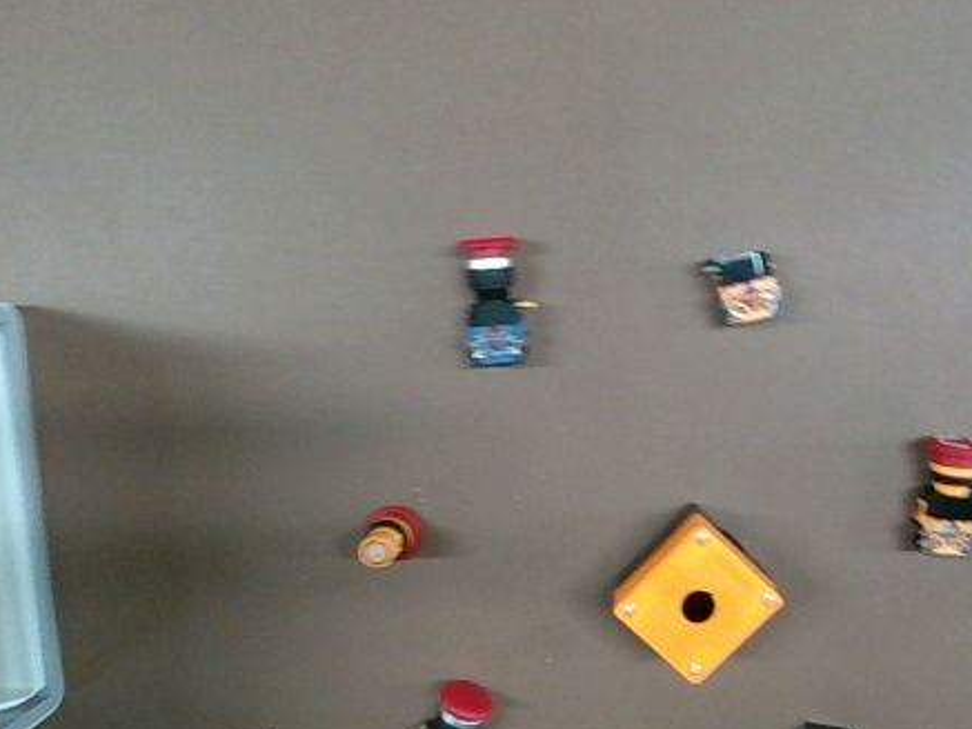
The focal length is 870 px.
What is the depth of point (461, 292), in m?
0.553
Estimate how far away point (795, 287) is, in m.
0.549
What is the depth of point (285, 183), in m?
0.541
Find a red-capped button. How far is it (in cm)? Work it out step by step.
Position in the image: (468, 701)
Edges: (440, 695), (492, 708)
Size in the image = sqrt((492 - 440)^2 + (708 - 695)^2) = 54 px
Actual size: about 3.6 cm
Depth = focal length * actual size / size in the image = 870 * 3.6 / 54 = 58.0 cm
